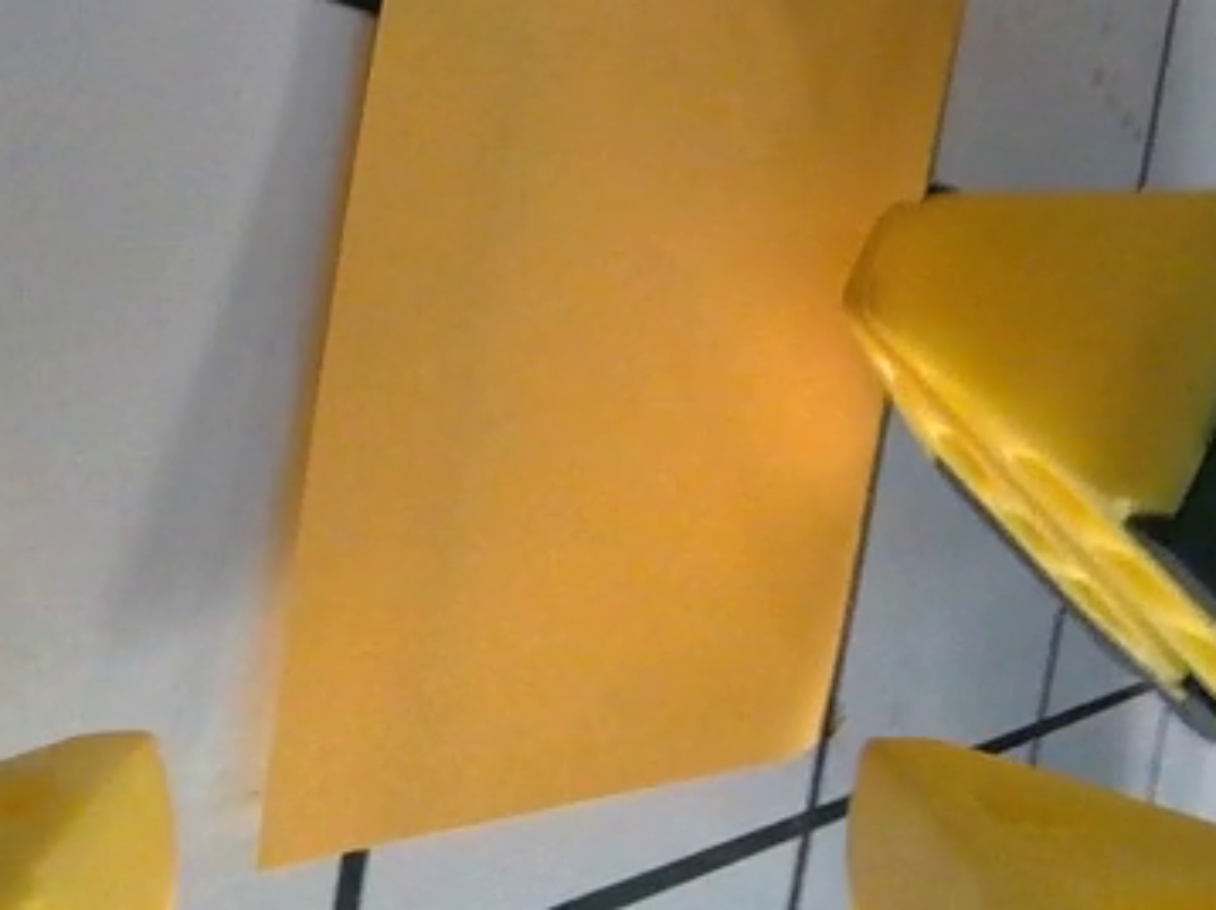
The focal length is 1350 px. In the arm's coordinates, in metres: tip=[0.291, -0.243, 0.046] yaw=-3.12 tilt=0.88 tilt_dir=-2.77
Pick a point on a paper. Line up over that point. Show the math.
Paper: pixel (664, 134)
Where the gripper would land: (194, 648)
Offset right in the image ≈ 0.066 m
Offset up in the image ≈ 0.042 m
Image right, in the arm's axes = (cos(yaw), sin(yaw)) = (cos(-3.12), sin(-3.12)) = (-1.000, -0.022)
Image up, in the arm's axes = (-sin(yaw), cos(yaw)) = (0.022, -1.000)
Move = offset right · image right + offset up · image up = 0.066 · (-1.000, -0.022) + 0.042 · (0.022, -1.000) = (-0.065, -0.043) m
New position = tip + move = (0.291, -0.243) + (-0.065, -0.043) = (0.226, -0.286) m
Length of the move = √((-0.065)² + (-0.043)²) = 0.078 m
Lined up before the move (within 0.02 m)? 0.078 ≥ 0.02, so no
